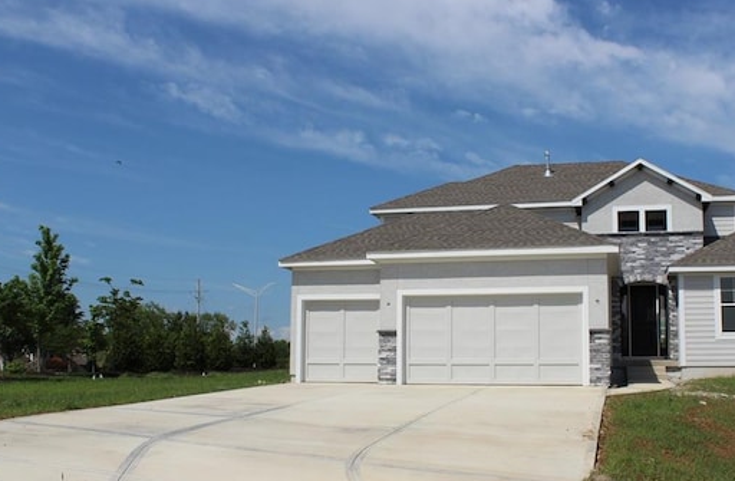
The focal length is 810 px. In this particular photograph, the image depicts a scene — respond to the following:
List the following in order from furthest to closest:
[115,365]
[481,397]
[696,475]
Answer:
[115,365]
[481,397]
[696,475]

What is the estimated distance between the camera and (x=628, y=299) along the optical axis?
84.5 ft

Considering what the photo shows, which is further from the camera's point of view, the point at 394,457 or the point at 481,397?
the point at 481,397

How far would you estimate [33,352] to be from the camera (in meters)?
57.3

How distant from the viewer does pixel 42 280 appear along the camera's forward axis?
43867mm

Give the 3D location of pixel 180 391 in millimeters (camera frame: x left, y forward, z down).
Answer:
(4479, 19501, 3607)

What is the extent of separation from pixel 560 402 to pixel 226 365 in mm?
32406

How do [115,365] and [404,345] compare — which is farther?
[115,365]

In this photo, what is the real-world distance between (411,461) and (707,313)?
14.8 metres

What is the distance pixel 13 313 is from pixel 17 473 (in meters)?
33.1

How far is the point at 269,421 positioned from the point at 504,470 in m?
4.81

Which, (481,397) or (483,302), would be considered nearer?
(481,397)

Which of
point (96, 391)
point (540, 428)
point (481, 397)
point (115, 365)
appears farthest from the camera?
point (115, 365)

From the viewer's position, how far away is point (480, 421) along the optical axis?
13410 mm

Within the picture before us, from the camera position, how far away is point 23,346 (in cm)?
5512

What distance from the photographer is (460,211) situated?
1089 inches

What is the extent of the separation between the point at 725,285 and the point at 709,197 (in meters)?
3.64

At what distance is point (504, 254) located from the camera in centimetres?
2033

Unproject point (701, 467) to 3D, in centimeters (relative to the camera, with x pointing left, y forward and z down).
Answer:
(-438, 1048, 298)

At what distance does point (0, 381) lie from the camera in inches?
1333

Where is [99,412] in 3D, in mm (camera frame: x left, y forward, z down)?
(4733, 14468, 3047)

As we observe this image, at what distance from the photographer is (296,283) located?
23.9 metres

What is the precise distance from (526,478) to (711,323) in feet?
48.2
